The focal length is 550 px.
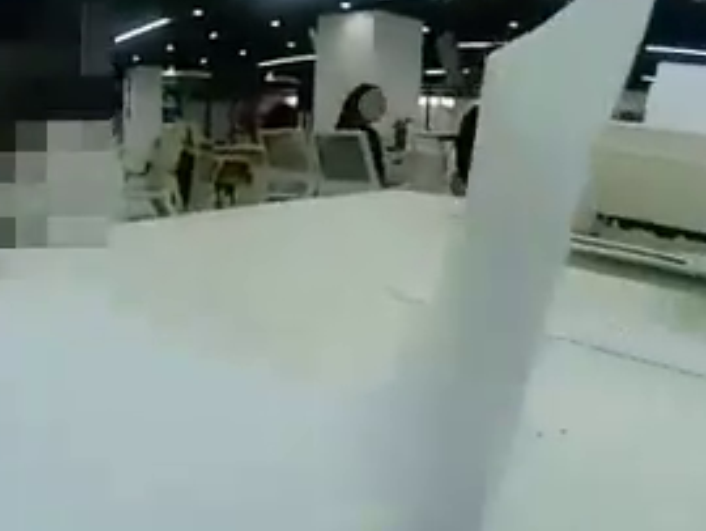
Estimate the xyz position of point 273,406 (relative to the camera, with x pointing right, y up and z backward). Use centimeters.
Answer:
(-3.5, -6.0, -23.0)

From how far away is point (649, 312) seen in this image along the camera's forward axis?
363mm

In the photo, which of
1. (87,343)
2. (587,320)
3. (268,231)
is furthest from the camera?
(268,231)

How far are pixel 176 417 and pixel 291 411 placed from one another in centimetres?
4.9

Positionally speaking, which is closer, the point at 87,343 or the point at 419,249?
the point at 87,343

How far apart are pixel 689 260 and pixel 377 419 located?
36.6cm

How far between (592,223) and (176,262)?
45.5 centimetres

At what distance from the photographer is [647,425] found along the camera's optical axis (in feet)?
0.679

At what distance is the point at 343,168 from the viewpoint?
3054 millimetres

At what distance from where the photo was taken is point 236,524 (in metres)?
0.153

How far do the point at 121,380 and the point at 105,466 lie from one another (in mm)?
75

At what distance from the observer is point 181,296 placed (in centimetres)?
38.2

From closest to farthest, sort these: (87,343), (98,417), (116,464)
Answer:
(116,464)
(98,417)
(87,343)

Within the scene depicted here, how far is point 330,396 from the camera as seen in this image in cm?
24.0

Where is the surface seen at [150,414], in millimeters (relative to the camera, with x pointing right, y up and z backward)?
(-87, -62, -217)

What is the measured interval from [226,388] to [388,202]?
689 mm

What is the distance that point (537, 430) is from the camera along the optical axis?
0.209 m

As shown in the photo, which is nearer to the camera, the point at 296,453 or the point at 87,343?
the point at 296,453

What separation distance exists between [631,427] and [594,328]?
130mm

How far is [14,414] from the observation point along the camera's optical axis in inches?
8.14

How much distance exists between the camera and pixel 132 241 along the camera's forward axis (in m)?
0.577

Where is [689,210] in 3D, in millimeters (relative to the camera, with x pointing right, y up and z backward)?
(361, 65, -515)

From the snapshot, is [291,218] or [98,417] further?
[291,218]
